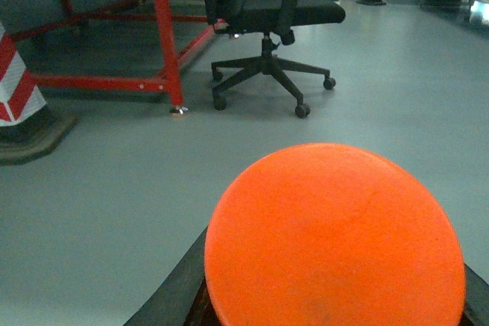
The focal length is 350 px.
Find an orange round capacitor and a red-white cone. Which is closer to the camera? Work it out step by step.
Orange round capacitor: pixel (335, 247), depth ≈ 6.2 cm
Red-white cone: pixel (18, 88), depth ≈ 118.2 cm
Compare the depths: 6.2 < 118.2
Closer: orange round capacitor
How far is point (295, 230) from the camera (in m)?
0.063
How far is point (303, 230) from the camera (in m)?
0.063
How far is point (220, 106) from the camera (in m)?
1.521
